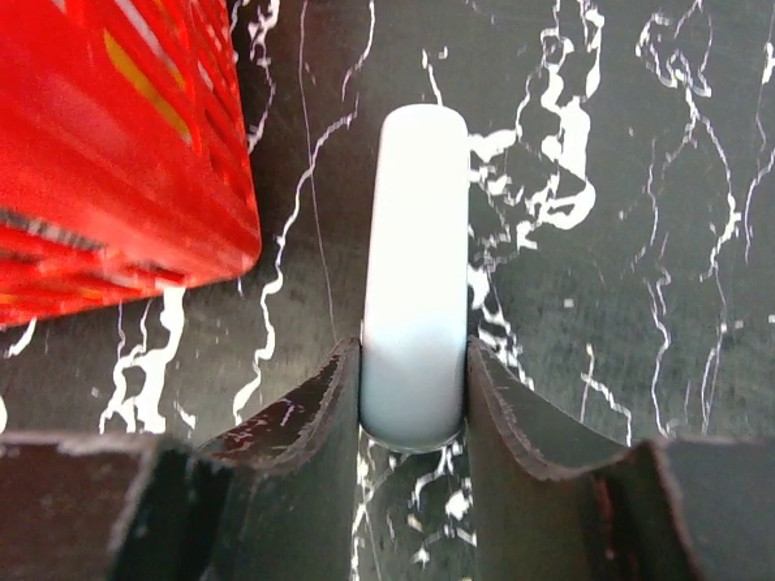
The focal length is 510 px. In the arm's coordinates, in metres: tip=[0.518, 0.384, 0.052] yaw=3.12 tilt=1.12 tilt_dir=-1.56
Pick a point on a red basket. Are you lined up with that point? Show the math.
Red basket: at (128, 194)
Spot straight below the gripper: (415, 354)
Offset right in the picture ≈ -0.046 m
Offset up in the picture ≈ 0.022 m
Picture right, in the arm's axes = (cos(yaw), sin(yaw)) = (cos(3.12), sin(3.12)) = (-1.000, 0.022)
Picture up, in the arm's axes = (-sin(yaw), cos(yaw)) = (-0.022, -1.000)
Move = offset right × picture right + offset up × picture up = -0.046 × (-1.000, 0.022) + 0.022 × (-0.022, -1.000) = (0.046, -0.023) m
Target = tip + move = (0.518, 0.384) + (0.046, -0.023) = (0.564, 0.361) m
Distance to move = √(0.046² + (-0.023)²) = 0.051 m
Lined up (within 0.02 m)? 0.051 ≥ 0.02, so no
